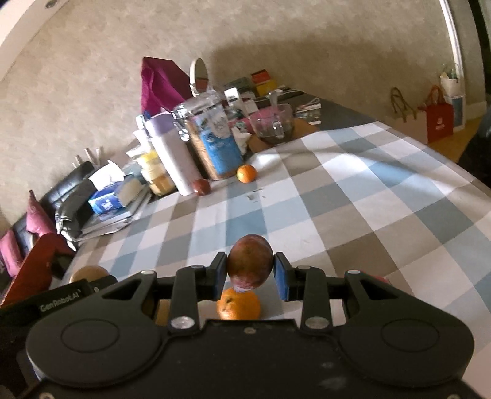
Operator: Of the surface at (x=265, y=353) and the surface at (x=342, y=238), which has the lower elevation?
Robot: the surface at (x=342, y=238)
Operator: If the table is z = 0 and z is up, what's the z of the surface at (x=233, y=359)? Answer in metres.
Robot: around 0.156 m
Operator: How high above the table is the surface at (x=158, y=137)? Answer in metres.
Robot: around 0.146 m
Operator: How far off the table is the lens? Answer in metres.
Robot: around 0.206 m
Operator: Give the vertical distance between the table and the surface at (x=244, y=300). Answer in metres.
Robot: around 0.032 m
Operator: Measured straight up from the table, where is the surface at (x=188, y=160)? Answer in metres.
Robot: around 0.068 m
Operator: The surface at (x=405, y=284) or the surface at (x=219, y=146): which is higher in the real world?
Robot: the surface at (x=219, y=146)
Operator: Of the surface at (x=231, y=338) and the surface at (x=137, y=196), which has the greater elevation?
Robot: the surface at (x=231, y=338)
